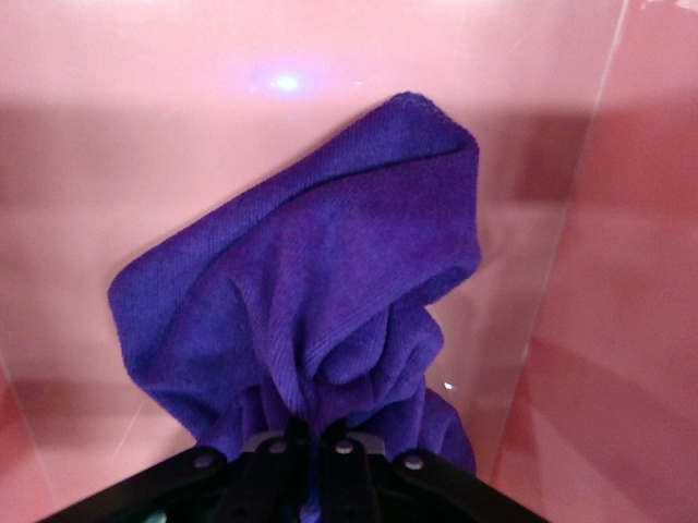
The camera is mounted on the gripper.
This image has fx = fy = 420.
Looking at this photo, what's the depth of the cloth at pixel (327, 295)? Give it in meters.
It's 0.130 m away.
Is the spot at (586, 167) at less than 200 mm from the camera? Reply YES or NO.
YES
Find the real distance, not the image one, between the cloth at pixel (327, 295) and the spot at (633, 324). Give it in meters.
I get 0.097 m.
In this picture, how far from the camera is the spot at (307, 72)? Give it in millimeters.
It's roughly 131 mm from the lens.
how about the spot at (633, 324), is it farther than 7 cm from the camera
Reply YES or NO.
YES
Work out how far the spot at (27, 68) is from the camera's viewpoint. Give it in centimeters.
Roughly 12.4 cm from the viewpoint.
